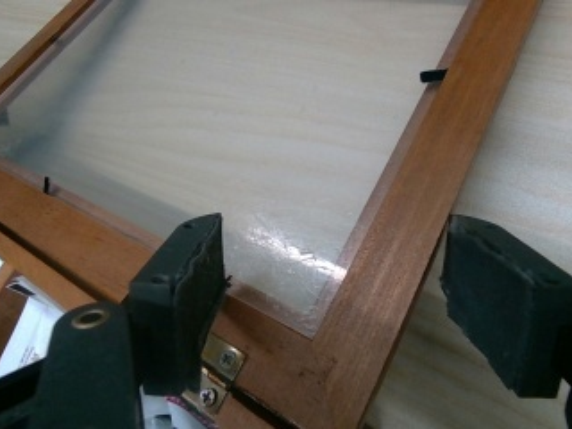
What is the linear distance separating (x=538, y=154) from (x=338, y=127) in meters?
0.077

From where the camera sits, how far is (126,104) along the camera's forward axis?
23.2 centimetres

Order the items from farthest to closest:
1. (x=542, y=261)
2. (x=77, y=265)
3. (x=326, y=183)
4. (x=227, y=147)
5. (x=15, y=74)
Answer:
1. (x=15, y=74)
2. (x=227, y=147)
3. (x=326, y=183)
4. (x=77, y=265)
5. (x=542, y=261)

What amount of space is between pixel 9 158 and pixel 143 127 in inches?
4.32

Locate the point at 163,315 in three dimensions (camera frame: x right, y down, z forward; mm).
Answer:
(-21, 17, 67)

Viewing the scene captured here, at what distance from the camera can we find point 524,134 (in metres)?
0.138

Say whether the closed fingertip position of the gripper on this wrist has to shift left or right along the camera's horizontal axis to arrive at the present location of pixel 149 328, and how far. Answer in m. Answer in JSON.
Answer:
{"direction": "left", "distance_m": 0.036}

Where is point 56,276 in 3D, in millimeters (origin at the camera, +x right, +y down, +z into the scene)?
(-75, 20, 129)

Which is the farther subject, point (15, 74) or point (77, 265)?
point (15, 74)

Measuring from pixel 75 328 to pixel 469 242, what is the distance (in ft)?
0.240

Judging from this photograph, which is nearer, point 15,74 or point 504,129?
point 504,129

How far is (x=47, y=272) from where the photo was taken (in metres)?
0.130

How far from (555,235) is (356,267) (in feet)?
0.271

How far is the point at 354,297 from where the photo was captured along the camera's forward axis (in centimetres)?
8.4

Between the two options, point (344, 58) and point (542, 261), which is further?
point (344, 58)

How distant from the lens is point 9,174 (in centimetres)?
16.6

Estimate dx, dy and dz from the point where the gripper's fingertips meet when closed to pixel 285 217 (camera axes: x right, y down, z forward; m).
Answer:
(-0.013, -0.005, 0.052)

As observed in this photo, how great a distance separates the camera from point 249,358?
93 mm

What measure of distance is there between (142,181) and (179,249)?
5.41 inches

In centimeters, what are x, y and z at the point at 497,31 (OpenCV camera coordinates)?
(6.1, -5.3, 10.9)

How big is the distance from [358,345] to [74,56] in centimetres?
28.3

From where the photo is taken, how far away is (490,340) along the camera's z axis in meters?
0.074

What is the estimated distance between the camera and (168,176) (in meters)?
0.198

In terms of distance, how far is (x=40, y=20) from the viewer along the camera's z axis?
310 mm

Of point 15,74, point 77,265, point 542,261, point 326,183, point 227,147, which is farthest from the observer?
point 15,74

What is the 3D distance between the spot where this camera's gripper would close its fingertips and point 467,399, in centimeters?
6.7

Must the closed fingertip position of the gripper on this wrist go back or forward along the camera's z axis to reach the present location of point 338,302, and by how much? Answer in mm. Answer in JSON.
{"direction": "back", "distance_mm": 29}
